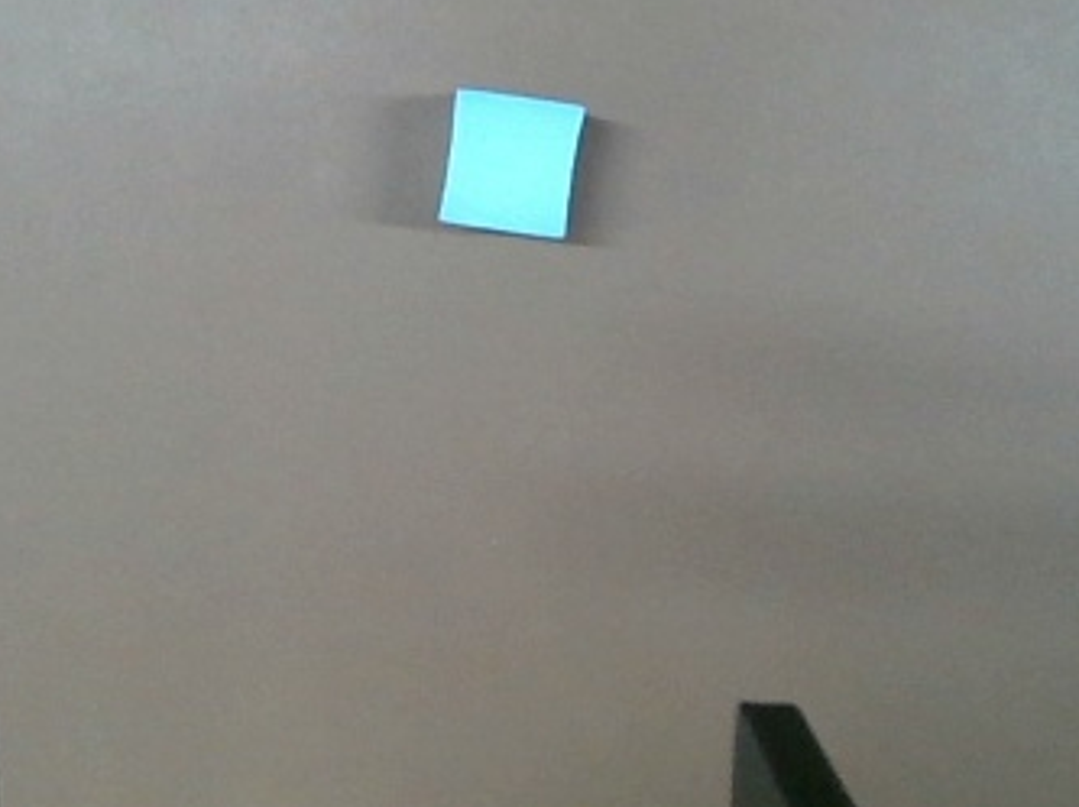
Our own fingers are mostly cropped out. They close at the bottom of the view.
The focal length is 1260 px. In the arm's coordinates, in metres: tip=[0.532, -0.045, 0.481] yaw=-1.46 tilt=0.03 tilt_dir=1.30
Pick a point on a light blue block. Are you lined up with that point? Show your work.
Light blue block: pixel (516, 166)
Going straight down, the gripper lands at: (448, 346)
Offset right in the image ≈ 0.034 m
Offset up in the image ≈ 0.090 m
Image right, in the arm's axes = (cos(yaw), sin(yaw)) = (cos(-1.46), sin(-1.46)) = (0.111, -0.994)
Image up, in the arm's axes = (-sin(yaw), cos(yaw)) = (0.994, 0.111)
Move = offset right * image right + offset up * image up = 0.034 * (0.111, -0.994) + 0.090 * (0.994, 0.111) = (0.093, -0.024) m
Goal = tip + move = (0.532, -0.045) + (0.093, -0.024) = (0.625, -0.069) m
Distance to move = sqrt(0.093^2 + (-0.024)^2) = 0.096 m
Lined up (within 0.02 m)? 0.096 >= 0.02, so no
